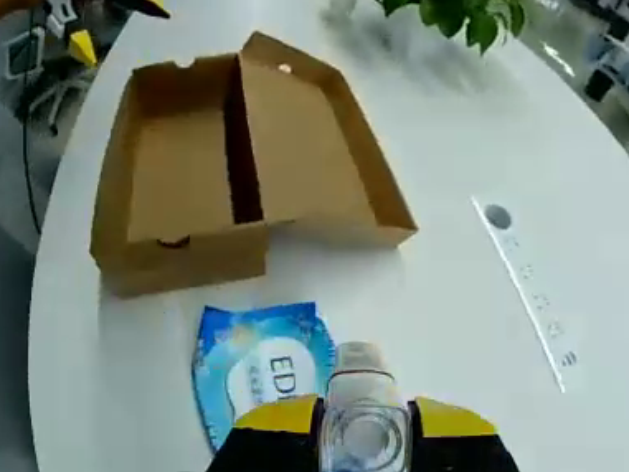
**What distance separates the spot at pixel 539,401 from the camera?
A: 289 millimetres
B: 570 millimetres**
A: 289 millimetres

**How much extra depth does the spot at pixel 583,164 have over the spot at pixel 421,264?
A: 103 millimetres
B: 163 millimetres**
B: 163 millimetres

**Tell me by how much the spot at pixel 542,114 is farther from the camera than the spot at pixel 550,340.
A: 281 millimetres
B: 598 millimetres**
A: 281 millimetres

